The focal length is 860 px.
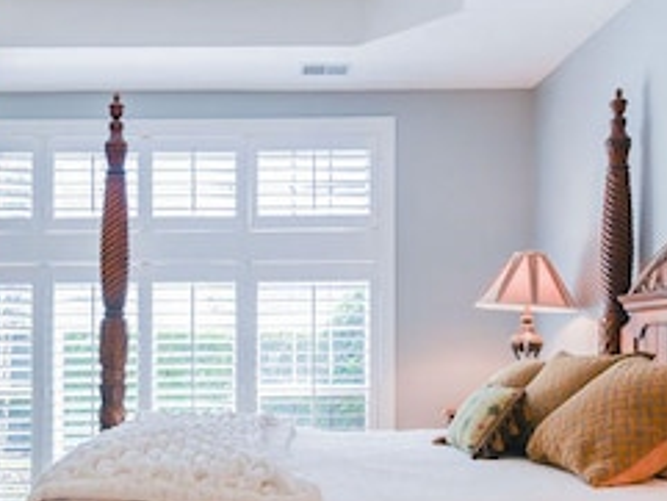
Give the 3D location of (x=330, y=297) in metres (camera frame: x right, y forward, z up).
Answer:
(-0.03, 4.89, -0.28)

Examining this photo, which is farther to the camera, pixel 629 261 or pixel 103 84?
pixel 103 84

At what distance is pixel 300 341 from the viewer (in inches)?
190

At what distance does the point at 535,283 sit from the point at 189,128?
2.09 metres

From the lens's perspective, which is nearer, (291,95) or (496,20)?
(496,20)

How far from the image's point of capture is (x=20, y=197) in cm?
477

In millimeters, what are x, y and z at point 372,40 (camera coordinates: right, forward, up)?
(159, 4284, 980)

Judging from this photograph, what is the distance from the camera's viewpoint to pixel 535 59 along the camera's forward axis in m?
4.67

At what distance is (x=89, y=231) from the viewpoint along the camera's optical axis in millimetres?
4769

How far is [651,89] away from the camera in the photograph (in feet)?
12.3

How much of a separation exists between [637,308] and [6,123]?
3.40 meters

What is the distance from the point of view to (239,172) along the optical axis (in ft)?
16.2

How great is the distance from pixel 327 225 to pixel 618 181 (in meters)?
1.73

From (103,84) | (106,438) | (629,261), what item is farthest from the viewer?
(103,84)

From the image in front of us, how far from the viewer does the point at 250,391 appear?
187 inches

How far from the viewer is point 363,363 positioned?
4847 mm

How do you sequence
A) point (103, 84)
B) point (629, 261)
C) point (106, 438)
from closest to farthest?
point (106, 438)
point (629, 261)
point (103, 84)

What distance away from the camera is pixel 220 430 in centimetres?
247

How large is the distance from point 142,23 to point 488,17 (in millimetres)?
1608

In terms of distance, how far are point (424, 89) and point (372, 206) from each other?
2.33 feet

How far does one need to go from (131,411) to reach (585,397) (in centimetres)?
316

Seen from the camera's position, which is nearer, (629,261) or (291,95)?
(629,261)

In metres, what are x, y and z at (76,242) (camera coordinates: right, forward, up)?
(-1.47, 4.76, 0.04)
